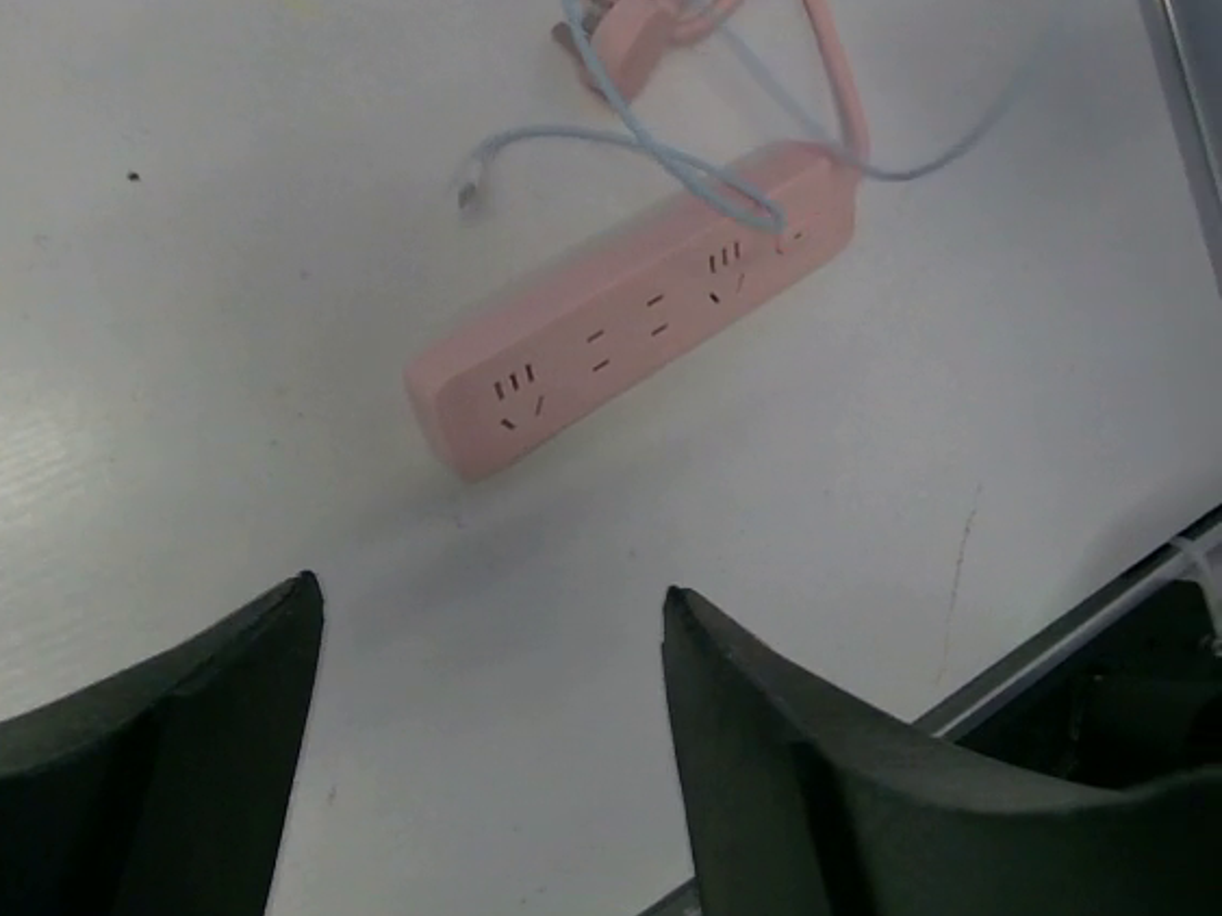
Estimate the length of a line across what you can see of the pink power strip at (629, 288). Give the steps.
True span ≈ 5.0 cm
Endpoints: (601, 244), (672, 356)
Span in the image = √((672 − 601)² + (356 − 244)²) = 133 px
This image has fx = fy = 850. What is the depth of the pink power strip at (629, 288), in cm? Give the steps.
Distance from the camera = focal length × true span / span in the image = 850 × 5.0 / 133 = 32.0 cm
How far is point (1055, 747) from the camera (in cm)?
42.3
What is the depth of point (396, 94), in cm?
31.0
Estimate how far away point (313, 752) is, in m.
0.301
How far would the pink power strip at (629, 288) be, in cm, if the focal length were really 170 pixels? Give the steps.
Distance from the camera = focal length × true span / span in the image = 170 × 5.0 / 133 = 6.4 cm
